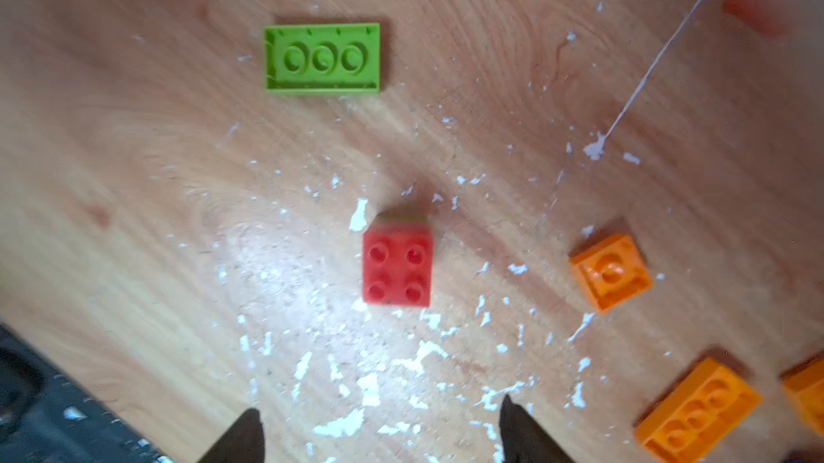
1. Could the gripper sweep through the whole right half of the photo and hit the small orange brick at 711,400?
yes
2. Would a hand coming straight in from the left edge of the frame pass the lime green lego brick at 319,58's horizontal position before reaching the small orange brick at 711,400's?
yes
